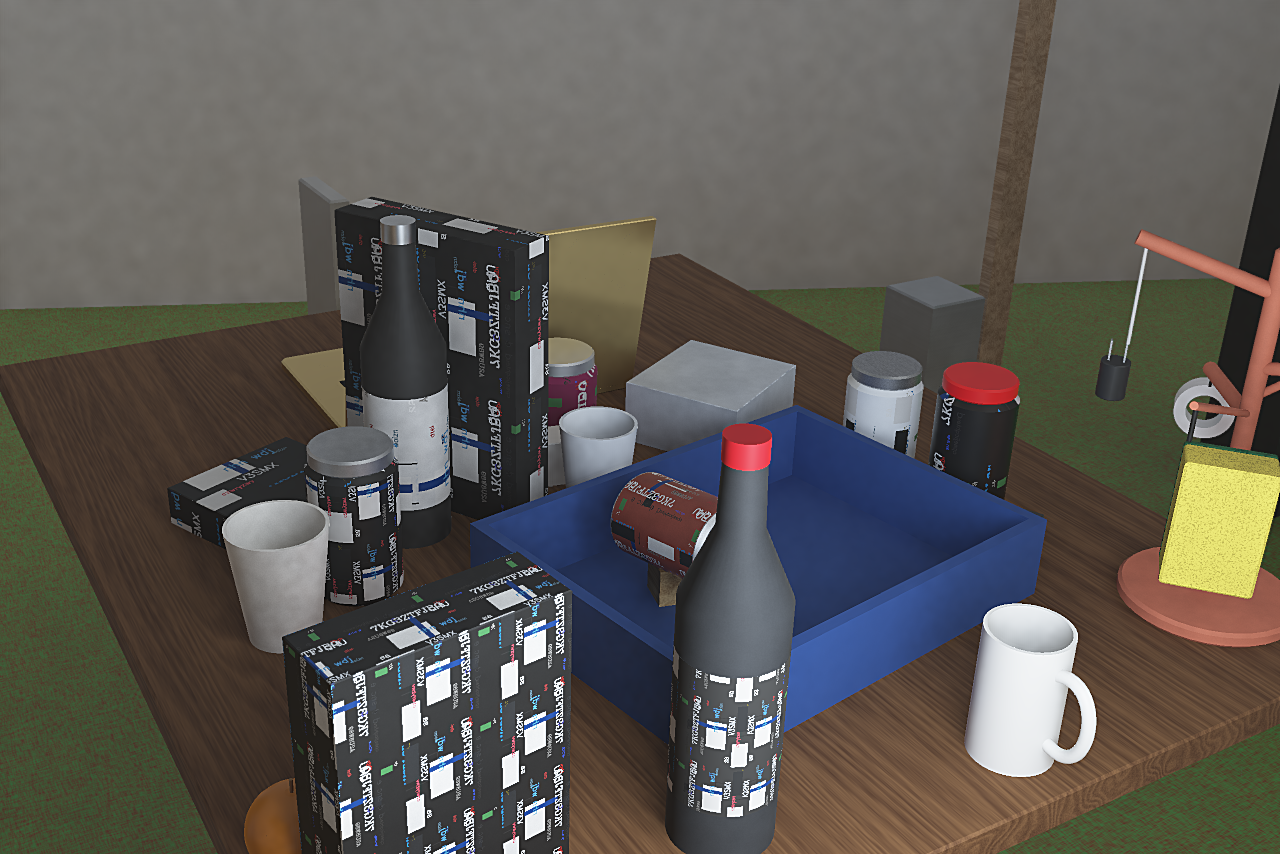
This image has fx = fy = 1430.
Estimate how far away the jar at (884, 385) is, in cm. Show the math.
Actual size ≈ 9.0 cm
Edges: (878, 441), (889, 352)
Size in pixels = √((889 - 878)² + (441 - 352)²) = 90 px
Distance from the camera = focal length · actual size / size in pixels = 1430 · 9.0 / 90 = 143.0 cm
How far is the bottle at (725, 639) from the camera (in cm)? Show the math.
Actual size ≈ 7.4 cm
Edges: (674, 636), (791, 643)
Size in pixels = √((791 - 674)² + (643 - 636)²) = 117 px
Distance from the camera = focal length · actual size / size in pixels = 1430 · 7.4 / 117 = 90.4 cm
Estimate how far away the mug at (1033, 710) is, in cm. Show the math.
Actual size ≈ 12.2 cm
Edges: (1023, 776), (1049, 610)
Size in pixels = √((1049 - 1023)² + (776 - 610)²) = 168 px
Distance from the camera = focal length · actual size / size in pixels = 1430 · 12.2 / 168 = 103.8 cm
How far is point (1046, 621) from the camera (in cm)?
106.0
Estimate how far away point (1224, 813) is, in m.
2.084
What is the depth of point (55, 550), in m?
2.643
